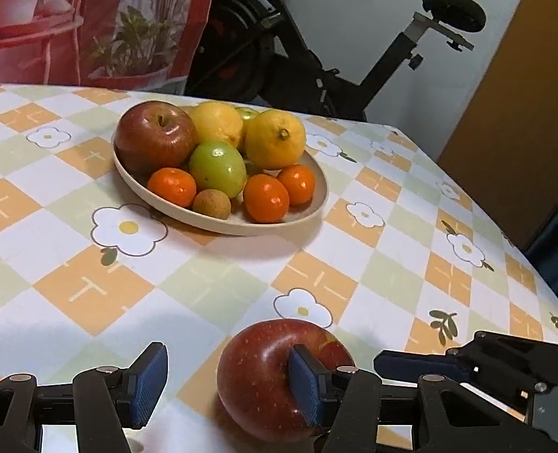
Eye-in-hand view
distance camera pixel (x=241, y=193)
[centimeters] 34.0 centimeters
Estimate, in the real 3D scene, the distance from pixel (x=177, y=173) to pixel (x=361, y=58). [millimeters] 1341 millimeters
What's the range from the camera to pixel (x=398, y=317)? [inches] 11.8 inches
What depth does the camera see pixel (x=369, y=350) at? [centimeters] 26.5 centimeters
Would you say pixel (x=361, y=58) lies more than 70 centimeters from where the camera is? yes
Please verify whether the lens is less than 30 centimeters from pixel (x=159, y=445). yes
